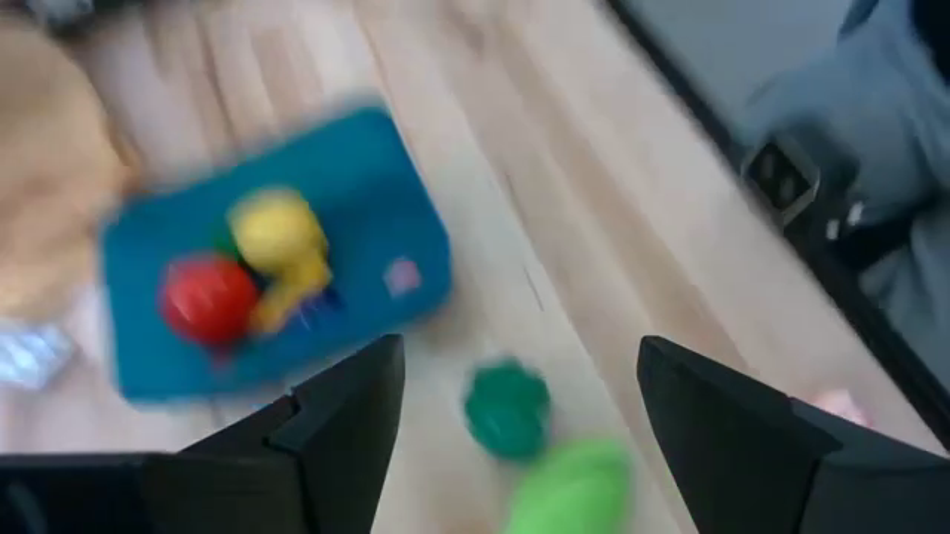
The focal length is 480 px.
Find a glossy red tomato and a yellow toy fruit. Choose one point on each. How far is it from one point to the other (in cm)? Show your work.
Glossy red tomato: pixel (210, 291), depth ~ 29.0 cm
Yellow toy fruit: pixel (275, 224), depth ~ 30.4 cm
Difference in the image plane ~ 5.4 cm
Depth difference = 30.4 - 29.0 = 1.4 cm
Straight-line distance = sqrt(difference in the image plane**2 + depth difference**2) = sqrt(5.4**2 + 1.4**2) = 5.6 cm
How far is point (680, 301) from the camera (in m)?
0.310
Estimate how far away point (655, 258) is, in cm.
32.3
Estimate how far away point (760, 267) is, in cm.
31.3
